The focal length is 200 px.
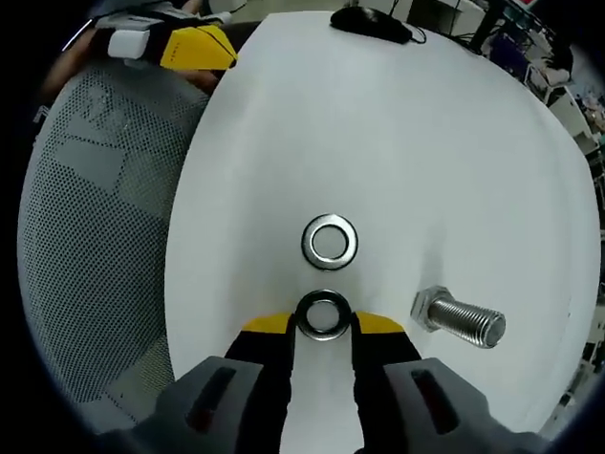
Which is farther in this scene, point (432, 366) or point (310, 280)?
point (310, 280)

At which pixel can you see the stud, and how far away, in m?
(458, 320), 0.075 m

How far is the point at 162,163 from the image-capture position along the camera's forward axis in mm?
152

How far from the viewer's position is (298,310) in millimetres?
124

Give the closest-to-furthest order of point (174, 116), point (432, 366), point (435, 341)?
point (432, 366), point (435, 341), point (174, 116)

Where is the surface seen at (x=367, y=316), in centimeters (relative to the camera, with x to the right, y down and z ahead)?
(3.5, 4.9, 9.9)

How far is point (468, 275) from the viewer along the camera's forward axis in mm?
118

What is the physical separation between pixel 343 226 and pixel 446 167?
0.345 feet

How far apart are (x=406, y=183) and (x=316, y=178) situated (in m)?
0.07

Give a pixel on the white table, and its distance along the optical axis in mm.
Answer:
(427, 140), 137 mm

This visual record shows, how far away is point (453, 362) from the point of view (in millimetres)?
106

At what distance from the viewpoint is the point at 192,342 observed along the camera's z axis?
0.13 meters

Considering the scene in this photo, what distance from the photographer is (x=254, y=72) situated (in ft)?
0.54

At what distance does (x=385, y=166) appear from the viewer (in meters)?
0.14

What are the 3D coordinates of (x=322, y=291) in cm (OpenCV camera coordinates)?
(1.3, 4.1, 12.6)

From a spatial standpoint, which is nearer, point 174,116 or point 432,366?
point 432,366

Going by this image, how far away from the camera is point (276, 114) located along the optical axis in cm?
15.2

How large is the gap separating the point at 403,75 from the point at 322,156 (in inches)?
5.76

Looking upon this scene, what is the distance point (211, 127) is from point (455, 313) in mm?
232
